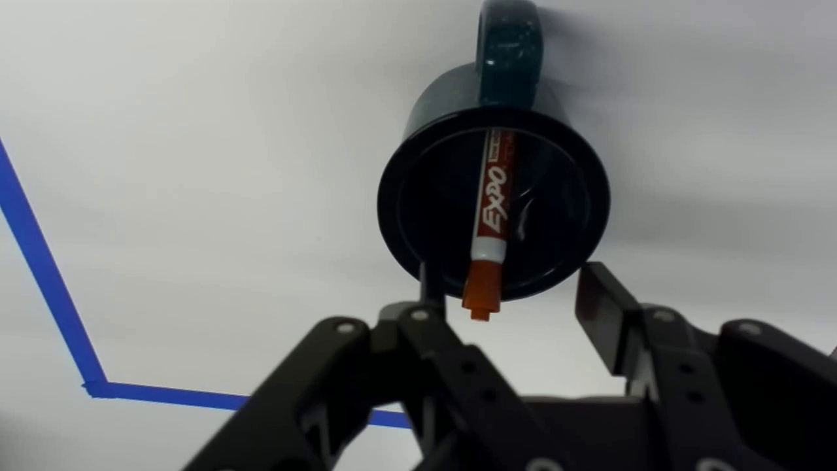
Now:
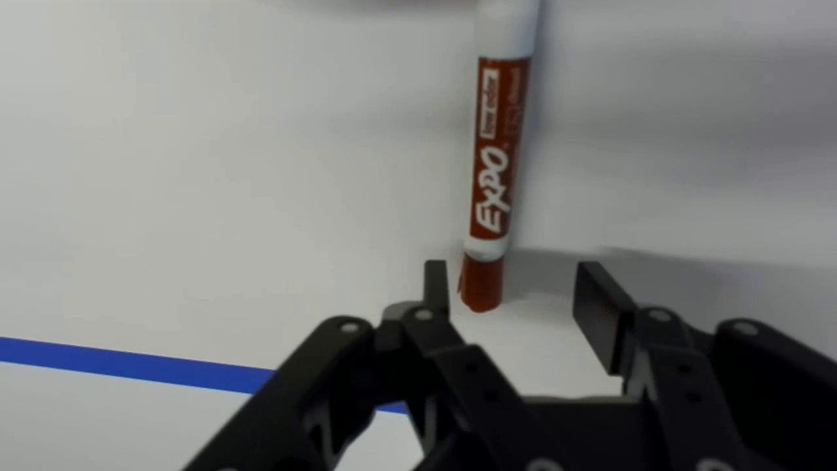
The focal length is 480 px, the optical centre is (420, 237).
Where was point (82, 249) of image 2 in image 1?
[272, 346]
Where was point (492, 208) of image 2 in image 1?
moved
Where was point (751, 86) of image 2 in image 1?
hidden
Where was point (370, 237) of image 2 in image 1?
hidden
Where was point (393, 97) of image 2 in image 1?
hidden
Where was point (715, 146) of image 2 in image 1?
hidden
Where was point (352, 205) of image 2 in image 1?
hidden
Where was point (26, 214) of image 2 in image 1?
[242, 328]
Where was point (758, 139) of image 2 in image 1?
hidden
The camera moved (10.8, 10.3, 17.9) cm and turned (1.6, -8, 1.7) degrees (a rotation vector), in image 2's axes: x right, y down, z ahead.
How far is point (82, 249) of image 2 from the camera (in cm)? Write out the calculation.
Same point in image 1: (272, 346)
Lens distortion: small
Corrected for the turn = (272, 346) rotated by (-1.6, 8, -1.7) degrees = (345, 360)
Parallax in x = 345 - 82 = 263 px
Pixels from centre = 345 - 420 = -75 px
Depth = (focal length * move right - pixels from centre * move ahead) / parallax = (480 * 10.8 - (-75) * 17.9) / 263 = (5184 - (-1342.5)) / 263 = 6526.5 / 263 = 24.8 cm
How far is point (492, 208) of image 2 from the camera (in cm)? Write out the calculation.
Same point in image 1: it moved, so can't triangulate
Estimated depth ~ 17.6 cm
